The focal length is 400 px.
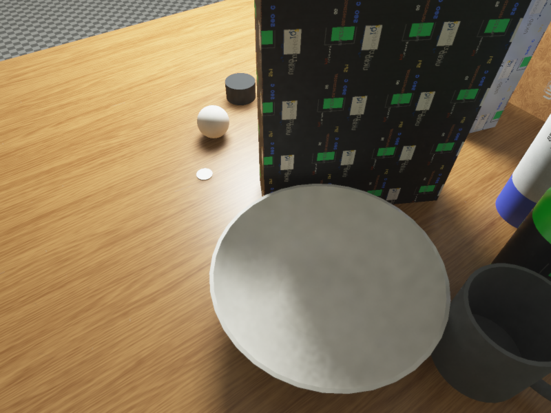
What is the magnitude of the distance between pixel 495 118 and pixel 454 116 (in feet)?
0.676

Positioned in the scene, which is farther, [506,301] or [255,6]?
[506,301]

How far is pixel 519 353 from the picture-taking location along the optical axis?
323mm

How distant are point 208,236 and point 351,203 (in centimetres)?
14.6

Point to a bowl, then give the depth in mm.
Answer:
(330, 288), 360 mm

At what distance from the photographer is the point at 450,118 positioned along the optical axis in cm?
35.0

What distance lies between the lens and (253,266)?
362 mm

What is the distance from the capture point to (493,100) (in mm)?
481

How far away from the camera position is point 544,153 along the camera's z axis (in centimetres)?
35.6

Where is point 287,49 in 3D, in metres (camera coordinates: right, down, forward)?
(0.009, -0.112, 0.283)

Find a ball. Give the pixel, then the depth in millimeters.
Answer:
(213, 121), 474 millimeters

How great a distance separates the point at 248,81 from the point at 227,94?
0.034 m

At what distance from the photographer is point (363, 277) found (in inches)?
14.49

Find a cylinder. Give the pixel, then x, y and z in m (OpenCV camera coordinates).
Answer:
(240, 89), at (-0.047, -0.157, 0.532)

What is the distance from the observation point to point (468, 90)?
0.330 metres

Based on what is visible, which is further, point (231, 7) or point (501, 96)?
point (231, 7)

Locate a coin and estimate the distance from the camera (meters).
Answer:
(204, 174), 0.458 meters

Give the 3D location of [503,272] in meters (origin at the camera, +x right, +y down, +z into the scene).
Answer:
(0.169, 0.049, 0.295)

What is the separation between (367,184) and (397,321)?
0.455ft

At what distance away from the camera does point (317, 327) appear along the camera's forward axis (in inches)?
13.23

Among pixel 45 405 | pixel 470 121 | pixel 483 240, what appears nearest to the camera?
pixel 45 405
